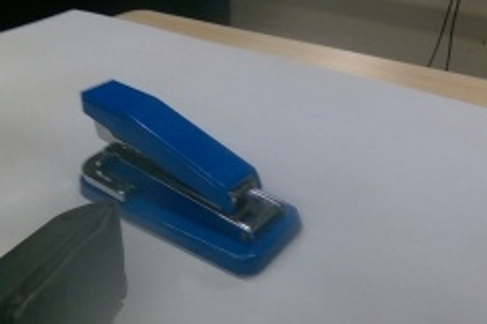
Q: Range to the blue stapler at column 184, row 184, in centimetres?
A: 22.8 cm
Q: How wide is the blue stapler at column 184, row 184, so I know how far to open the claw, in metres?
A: 0.057 m
